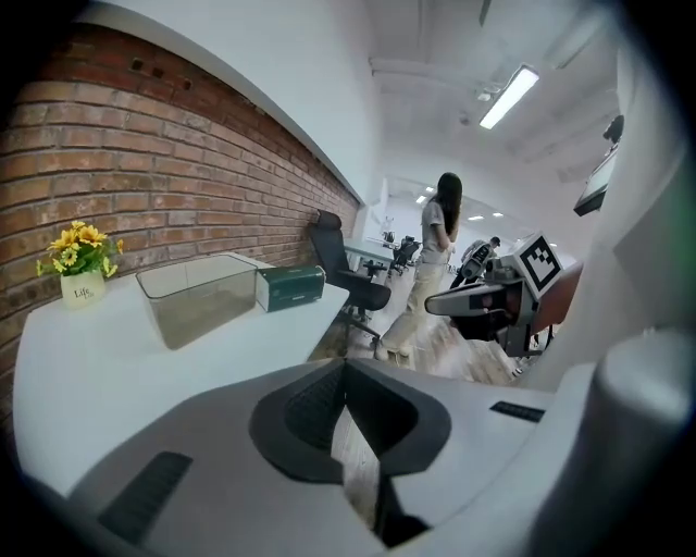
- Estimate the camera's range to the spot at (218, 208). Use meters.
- 0.551 m
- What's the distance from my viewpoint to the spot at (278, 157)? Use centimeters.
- 76.3 cm
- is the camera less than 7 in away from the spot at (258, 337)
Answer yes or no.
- no
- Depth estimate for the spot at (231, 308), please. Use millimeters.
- 282 mm
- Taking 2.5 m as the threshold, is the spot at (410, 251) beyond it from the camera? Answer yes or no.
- yes
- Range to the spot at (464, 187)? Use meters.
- 2.566 m
